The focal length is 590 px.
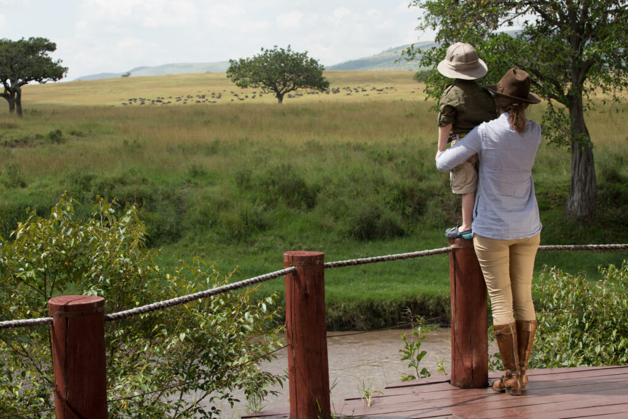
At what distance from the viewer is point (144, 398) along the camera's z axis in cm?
475

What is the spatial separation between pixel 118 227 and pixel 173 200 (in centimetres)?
1117

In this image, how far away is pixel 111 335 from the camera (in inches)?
193

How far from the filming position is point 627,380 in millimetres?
4031

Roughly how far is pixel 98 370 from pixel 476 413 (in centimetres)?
223

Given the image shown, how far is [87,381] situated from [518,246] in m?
2.60

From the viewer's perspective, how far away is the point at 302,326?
338 cm

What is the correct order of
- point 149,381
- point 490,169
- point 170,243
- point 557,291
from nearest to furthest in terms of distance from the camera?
point 490,169
point 149,381
point 557,291
point 170,243

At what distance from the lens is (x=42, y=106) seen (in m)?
46.6

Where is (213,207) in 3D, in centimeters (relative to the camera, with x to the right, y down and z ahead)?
(-277, -5, 1608)

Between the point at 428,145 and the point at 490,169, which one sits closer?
the point at 490,169

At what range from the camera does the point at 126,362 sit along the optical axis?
490 cm

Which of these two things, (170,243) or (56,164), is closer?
(170,243)

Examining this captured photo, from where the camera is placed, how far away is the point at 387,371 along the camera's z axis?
9273 mm

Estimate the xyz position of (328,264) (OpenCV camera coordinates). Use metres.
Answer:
(0.09, 0.34, 3.59)

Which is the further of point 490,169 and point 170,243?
point 170,243

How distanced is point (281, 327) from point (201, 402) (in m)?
4.01

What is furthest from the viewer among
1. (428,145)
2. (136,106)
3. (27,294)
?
(136,106)

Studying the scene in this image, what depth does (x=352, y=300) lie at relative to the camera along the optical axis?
37.9 feet

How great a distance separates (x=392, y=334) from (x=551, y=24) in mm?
8914

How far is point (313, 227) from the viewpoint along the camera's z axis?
15.8 meters

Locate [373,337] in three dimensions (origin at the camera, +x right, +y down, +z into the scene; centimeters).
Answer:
(116, 247, 1134)

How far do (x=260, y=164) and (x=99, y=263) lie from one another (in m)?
13.6
